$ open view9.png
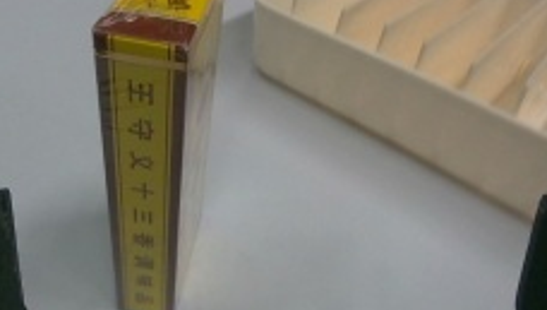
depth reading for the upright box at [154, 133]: 14 centimetres
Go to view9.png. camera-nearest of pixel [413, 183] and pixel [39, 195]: pixel [39, 195]
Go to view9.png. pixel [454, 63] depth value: 31 centimetres
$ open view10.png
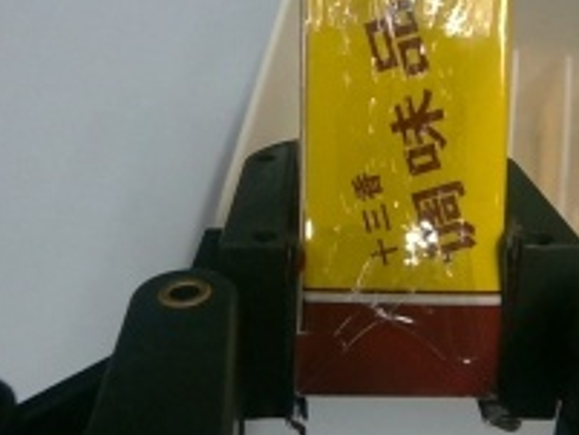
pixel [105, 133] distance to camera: 34 centimetres
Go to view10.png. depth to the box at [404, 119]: 8 centimetres
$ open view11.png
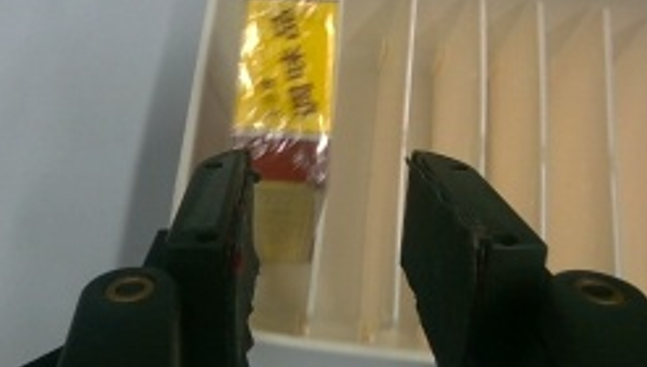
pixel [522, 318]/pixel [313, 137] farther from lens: pixel [313, 137]
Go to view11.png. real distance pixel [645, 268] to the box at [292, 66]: 15 centimetres
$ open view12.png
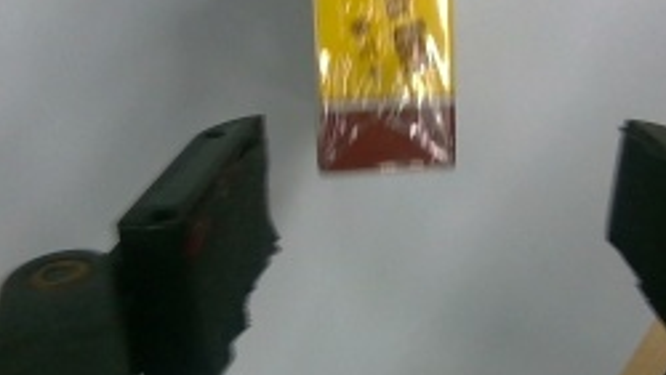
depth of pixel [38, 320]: 7 centimetres
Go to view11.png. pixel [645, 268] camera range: 21 centimetres
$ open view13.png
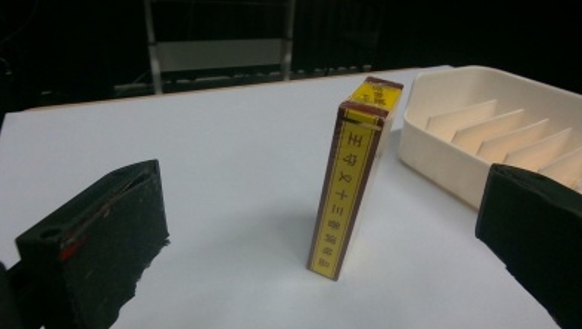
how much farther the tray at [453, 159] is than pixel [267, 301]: 9 centimetres
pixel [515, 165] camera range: 27 centimetres
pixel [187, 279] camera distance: 21 centimetres
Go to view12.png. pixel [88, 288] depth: 7 centimetres
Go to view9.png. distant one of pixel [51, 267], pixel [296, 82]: pixel [296, 82]
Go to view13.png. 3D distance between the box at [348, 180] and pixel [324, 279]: 8 centimetres
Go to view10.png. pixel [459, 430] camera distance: 26 centimetres
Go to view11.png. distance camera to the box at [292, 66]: 14 centimetres
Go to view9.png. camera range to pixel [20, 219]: 22 centimetres
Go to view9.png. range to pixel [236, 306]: 21 centimetres
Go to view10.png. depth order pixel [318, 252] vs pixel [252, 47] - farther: pixel [252, 47]
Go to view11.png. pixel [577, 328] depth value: 7 centimetres
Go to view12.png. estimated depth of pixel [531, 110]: 22 centimetres
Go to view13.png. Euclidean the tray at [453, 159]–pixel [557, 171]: 8 centimetres
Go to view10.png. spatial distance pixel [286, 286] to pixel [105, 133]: 29 centimetres
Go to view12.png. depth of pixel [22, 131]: 22 centimetres
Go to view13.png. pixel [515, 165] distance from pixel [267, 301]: 24 centimetres
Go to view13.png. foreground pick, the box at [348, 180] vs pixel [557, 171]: the box at [348, 180]
